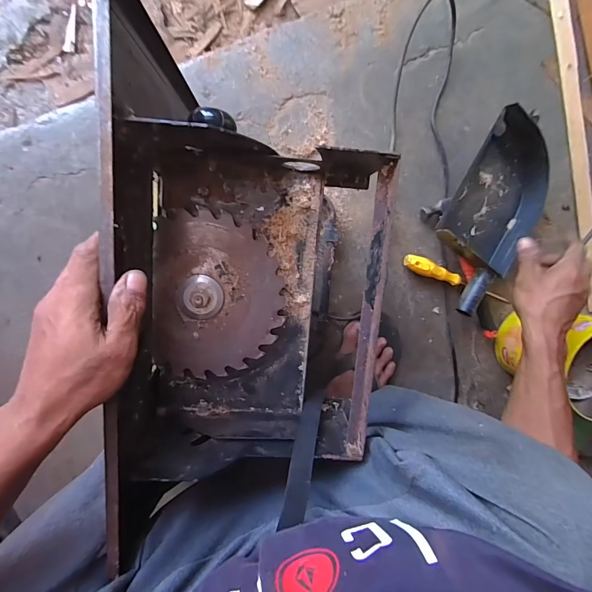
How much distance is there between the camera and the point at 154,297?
36.9 cm

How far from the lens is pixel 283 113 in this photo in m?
0.549

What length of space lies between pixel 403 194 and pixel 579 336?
0.344m

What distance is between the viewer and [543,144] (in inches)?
21.35

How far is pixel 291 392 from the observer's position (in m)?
0.429

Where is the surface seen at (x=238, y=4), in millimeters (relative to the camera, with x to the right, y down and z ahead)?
(-109, -548, 630)

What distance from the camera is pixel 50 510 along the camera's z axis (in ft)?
1.092

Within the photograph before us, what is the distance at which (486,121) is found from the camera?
556 mm

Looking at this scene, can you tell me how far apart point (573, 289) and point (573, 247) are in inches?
2.53

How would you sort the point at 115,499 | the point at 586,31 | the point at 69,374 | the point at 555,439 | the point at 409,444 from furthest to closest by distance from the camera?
1. the point at 586,31
2. the point at 555,439
3. the point at 409,444
4. the point at 115,499
5. the point at 69,374

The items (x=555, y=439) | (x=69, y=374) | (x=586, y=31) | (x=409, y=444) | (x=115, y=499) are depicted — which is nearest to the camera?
(x=69, y=374)

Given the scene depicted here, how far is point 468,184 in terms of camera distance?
1.779 ft

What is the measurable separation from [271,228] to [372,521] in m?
0.294

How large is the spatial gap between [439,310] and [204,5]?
720 millimetres

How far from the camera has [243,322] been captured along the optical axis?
389 millimetres

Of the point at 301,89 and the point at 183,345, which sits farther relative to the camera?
the point at 301,89

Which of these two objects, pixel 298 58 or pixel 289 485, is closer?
pixel 289 485

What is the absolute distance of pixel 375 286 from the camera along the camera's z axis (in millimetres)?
345

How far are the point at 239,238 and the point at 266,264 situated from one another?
42mm

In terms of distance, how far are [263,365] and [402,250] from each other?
0.342m

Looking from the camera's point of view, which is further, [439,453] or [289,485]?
[289,485]

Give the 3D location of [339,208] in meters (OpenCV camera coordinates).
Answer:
(0.075, -0.153, 0.585)

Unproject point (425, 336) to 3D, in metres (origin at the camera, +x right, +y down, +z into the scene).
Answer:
(0.247, 0.076, 0.637)
